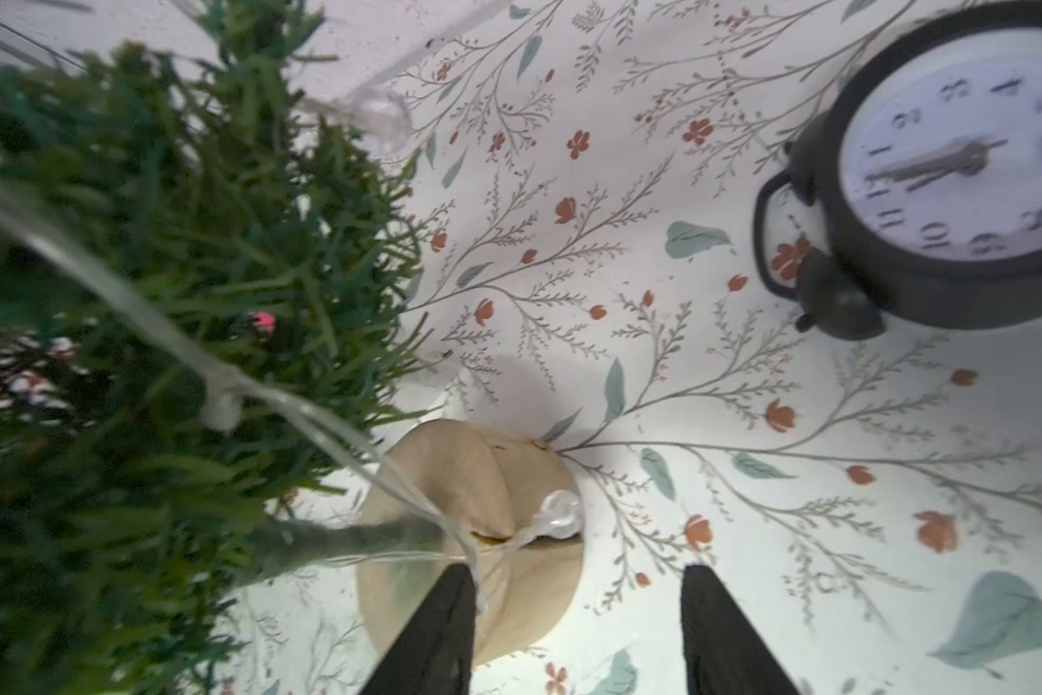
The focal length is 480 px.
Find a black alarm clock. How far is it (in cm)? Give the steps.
Pixel: (993, 162)
Endpoints: (941, 16), (1037, 317)
Size in the image = √((1037 - 941)² + (317 - 16)²) = 316 px
Physical size ≈ 9.3 cm
Depth = focal length · physical size / size in the image = 480 · 9.3 / 316 = 14.1 cm
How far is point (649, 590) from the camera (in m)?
0.195
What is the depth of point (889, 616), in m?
0.152
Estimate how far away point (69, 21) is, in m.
0.451
